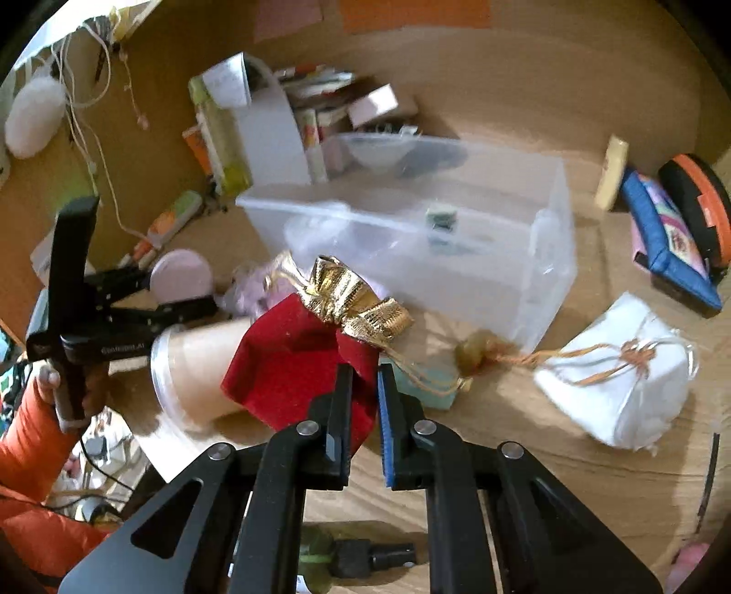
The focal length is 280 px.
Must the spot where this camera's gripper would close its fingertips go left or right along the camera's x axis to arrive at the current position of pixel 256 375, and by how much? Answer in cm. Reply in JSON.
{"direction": "left", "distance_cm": 5.1}

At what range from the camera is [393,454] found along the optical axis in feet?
0.226

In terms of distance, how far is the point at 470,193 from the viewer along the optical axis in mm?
265

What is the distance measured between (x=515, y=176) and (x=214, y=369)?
0.290 metres

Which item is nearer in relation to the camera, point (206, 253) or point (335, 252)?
point (335, 252)

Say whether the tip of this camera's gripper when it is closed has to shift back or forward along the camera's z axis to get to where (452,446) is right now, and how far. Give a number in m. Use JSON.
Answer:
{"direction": "back", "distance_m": 0.062}

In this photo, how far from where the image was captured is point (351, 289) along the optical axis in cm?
12.8

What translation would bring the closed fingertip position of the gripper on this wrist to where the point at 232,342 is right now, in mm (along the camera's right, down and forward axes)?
(-73, -15, 17)

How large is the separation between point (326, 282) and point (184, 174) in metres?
0.447

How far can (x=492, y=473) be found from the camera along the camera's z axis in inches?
2.47

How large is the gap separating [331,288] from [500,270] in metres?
0.087

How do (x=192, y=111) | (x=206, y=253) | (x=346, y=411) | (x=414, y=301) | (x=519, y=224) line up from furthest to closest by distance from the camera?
1. (x=192, y=111)
2. (x=206, y=253)
3. (x=519, y=224)
4. (x=414, y=301)
5. (x=346, y=411)

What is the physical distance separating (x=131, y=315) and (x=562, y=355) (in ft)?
0.969

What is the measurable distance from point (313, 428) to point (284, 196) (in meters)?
0.247

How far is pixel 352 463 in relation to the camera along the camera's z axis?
0.469 ft

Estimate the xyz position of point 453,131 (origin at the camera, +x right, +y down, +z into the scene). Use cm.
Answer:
(13.3, -24.6, 33.4)

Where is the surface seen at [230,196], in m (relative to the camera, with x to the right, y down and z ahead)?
(-0.217, -0.179, 0.409)

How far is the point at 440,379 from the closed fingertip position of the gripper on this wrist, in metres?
0.058

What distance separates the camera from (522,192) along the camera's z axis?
229mm

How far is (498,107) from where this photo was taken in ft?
0.899

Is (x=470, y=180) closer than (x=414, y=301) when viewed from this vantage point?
No

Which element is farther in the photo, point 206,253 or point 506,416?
point 206,253

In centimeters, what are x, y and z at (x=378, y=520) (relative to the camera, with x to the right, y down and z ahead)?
(0.9, 11.6, 11.8)

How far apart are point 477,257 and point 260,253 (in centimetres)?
22.8

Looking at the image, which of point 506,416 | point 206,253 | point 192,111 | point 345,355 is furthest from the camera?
point 192,111

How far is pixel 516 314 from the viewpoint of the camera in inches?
6.00

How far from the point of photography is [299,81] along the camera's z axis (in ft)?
1.011
